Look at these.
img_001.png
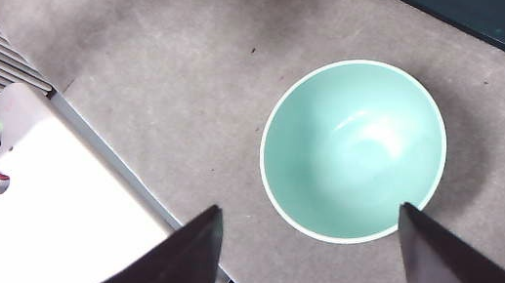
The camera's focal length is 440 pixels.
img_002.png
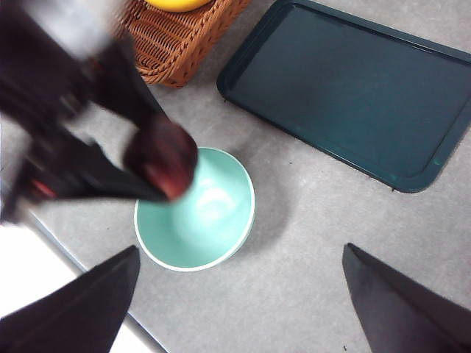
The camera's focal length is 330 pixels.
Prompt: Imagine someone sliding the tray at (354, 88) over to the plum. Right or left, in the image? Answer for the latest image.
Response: Left.

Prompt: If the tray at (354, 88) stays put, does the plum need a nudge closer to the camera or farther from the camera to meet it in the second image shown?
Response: Farther.

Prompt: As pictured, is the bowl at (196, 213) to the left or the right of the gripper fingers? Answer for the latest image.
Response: Left.

